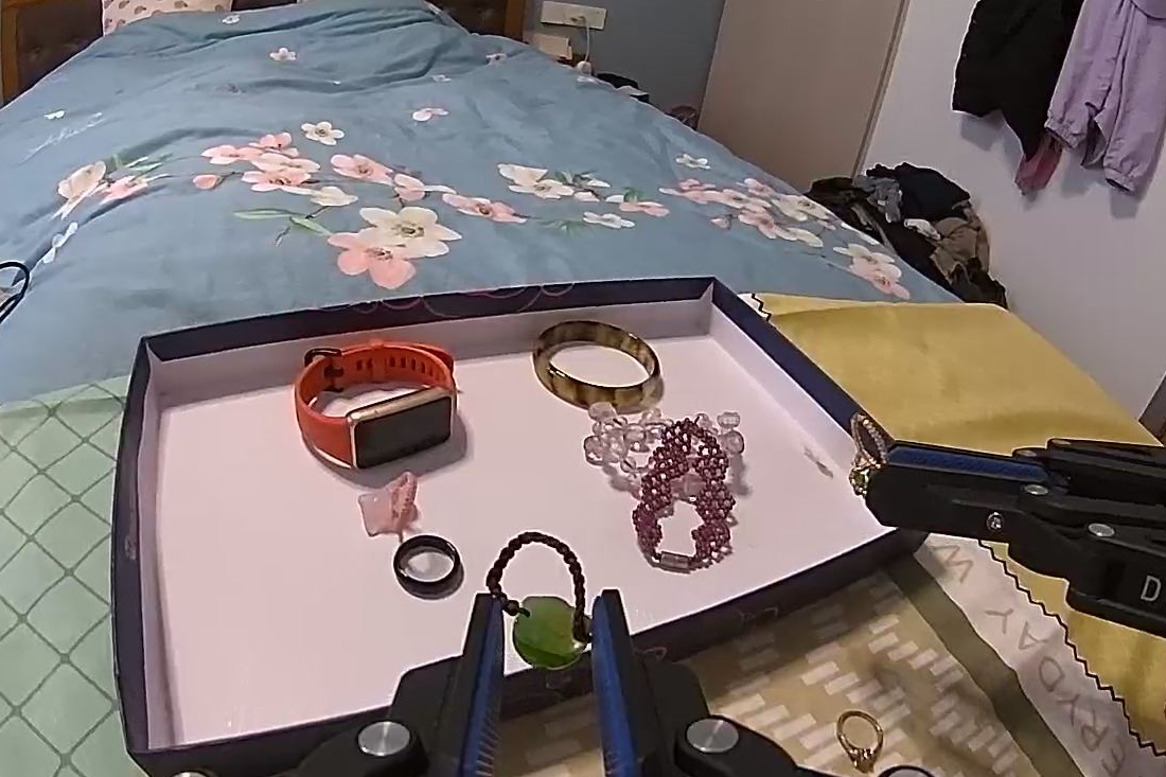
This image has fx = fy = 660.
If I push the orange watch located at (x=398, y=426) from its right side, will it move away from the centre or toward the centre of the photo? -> away from the centre
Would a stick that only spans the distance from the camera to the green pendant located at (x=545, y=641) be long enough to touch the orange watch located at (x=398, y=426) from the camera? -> no
